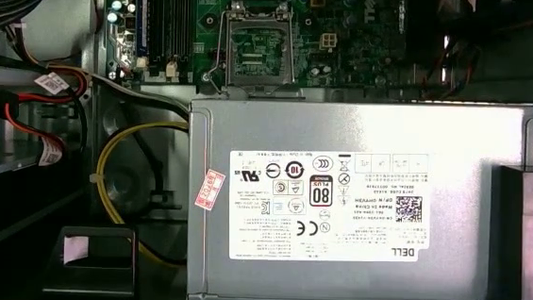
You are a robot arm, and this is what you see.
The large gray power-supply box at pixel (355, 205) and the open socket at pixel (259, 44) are 0.167 m apart.
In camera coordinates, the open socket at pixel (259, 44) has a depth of 0.285 m.
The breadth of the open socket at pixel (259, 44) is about 0.048 m.
